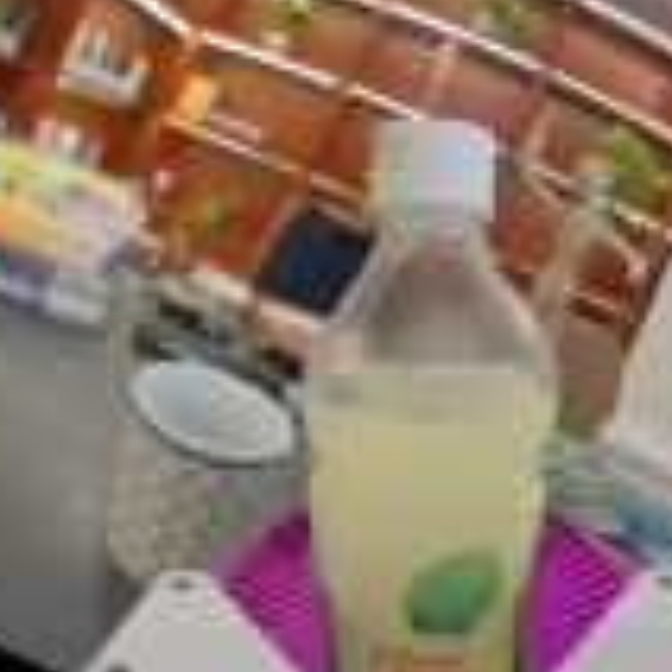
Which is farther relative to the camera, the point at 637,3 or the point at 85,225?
the point at 637,3

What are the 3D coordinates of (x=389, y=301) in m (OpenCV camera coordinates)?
(0.010, -0.006, 0.101)

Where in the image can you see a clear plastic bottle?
[427, 453]

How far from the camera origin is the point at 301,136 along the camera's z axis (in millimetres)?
2505

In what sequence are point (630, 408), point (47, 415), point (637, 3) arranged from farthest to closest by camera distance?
point (637, 3), point (630, 408), point (47, 415)

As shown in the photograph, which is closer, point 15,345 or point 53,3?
point 15,345

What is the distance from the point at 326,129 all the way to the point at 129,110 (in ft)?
3.284

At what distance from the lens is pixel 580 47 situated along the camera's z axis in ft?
7.225

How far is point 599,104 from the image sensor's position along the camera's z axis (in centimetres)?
218.5

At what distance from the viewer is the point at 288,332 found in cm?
55.4

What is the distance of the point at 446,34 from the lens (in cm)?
222.2

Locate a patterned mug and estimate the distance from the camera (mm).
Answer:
(206, 472), 218 mm

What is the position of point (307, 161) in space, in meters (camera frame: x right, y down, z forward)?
(-0.143, -0.780, 2.420)

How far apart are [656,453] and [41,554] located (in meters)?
0.551

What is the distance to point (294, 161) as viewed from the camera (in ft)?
8.311

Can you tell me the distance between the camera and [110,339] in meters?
0.481

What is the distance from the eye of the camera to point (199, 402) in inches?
11.01

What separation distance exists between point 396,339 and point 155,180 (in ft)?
9.028

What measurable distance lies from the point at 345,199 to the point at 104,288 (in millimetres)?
2107
